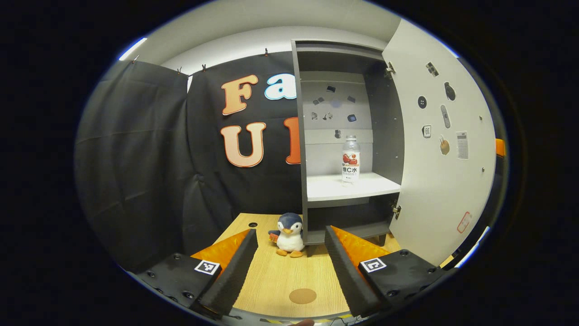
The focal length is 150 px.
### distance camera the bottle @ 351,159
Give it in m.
around 0.467 meters

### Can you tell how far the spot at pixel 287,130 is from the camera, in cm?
around 86.3 centimeters

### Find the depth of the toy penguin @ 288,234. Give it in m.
around 0.535 meters

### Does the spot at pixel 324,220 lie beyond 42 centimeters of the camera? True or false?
true

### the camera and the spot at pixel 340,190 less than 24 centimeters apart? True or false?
false

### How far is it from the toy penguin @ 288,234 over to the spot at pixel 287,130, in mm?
around 647 millimeters

